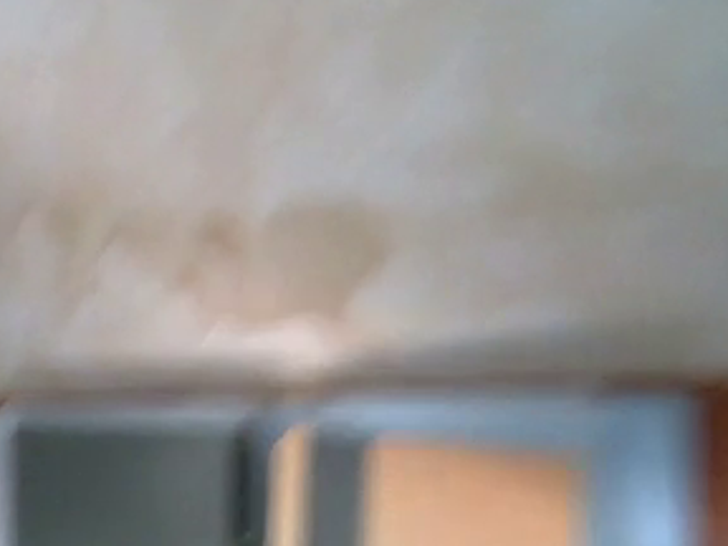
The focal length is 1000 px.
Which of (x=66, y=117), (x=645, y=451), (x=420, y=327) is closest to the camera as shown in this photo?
(x=645, y=451)

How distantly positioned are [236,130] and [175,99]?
0.015m

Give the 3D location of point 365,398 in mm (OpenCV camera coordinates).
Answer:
(0, 23, 182)

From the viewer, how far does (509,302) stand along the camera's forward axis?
0.578 ft

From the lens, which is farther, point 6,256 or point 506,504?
point 6,256

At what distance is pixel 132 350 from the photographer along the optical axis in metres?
0.198

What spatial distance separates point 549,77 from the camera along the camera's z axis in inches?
7.03

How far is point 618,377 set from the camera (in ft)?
0.555

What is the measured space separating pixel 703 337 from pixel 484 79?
0.058 metres

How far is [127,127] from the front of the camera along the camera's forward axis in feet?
0.669

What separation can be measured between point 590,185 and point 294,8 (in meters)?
0.066

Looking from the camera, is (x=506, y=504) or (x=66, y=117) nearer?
(x=506, y=504)

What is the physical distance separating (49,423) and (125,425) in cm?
1.9

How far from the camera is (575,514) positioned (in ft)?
0.514

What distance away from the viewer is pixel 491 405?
16.7cm

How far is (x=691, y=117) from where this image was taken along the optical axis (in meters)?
0.171

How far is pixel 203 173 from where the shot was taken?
197 millimetres

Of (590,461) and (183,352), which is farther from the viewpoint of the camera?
(183,352)

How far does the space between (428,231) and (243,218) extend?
37 millimetres

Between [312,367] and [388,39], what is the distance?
0.202ft

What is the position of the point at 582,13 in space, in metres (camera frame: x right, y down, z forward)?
(0.036, -0.043, 0.178)

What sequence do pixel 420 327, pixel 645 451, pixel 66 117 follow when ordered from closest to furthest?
pixel 645 451
pixel 420 327
pixel 66 117

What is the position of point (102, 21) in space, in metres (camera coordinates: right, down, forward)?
(-0.055, -0.052, 0.209)
